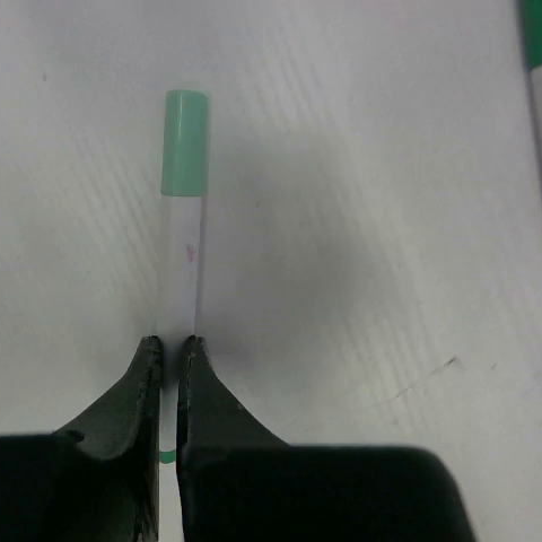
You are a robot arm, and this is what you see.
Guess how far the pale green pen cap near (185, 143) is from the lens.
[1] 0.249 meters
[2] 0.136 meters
[2]
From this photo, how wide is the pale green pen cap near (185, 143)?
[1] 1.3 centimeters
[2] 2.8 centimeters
[1]
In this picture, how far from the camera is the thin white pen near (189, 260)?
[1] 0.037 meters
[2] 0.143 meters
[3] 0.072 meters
[2]
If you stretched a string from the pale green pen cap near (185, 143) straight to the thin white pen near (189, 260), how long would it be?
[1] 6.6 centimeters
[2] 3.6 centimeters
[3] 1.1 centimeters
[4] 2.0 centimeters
[2]
